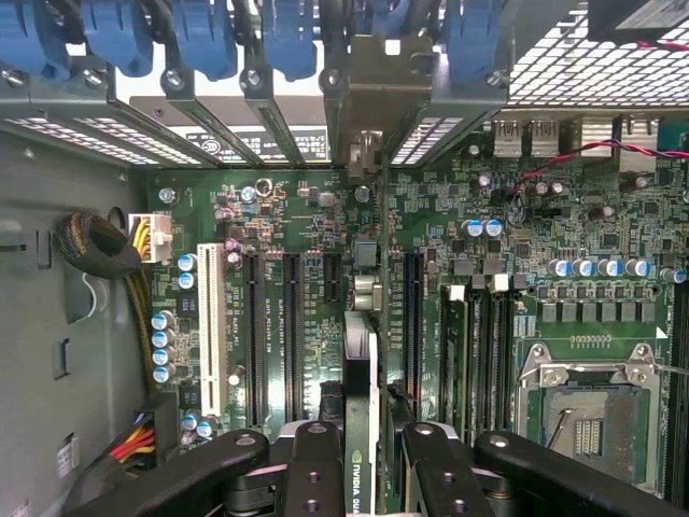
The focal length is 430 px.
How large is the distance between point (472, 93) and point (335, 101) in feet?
0.12

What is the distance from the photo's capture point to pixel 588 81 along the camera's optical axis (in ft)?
0.49

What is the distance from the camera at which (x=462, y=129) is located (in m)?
0.14

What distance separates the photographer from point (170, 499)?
0.08 m

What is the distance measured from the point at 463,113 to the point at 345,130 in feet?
0.14

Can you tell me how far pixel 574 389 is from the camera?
0.22 metres

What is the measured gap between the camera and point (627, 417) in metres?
0.22

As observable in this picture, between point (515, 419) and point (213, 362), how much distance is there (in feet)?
0.53

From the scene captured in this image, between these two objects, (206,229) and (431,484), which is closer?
(431,484)

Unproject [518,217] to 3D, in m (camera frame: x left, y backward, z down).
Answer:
(-0.090, -0.218, -0.024)

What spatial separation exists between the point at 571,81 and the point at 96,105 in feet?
0.50

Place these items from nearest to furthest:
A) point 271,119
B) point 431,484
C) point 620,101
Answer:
point 431,484 → point 271,119 → point 620,101

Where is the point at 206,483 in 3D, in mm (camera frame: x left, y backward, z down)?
(28, -84, 44)

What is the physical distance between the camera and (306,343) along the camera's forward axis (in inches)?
8.74

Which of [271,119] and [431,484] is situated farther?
[271,119]

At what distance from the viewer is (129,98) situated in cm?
11.3

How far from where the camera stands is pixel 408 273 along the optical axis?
0.712 ft

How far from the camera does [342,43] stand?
10.4 cm

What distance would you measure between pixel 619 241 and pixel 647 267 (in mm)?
18

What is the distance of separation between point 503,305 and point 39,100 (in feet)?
0.67

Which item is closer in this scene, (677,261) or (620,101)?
(620,101)

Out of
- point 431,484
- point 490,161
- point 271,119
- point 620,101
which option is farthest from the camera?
point 490,161

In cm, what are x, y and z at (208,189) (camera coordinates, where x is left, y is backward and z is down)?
(6.9, -21.7, -3.8)
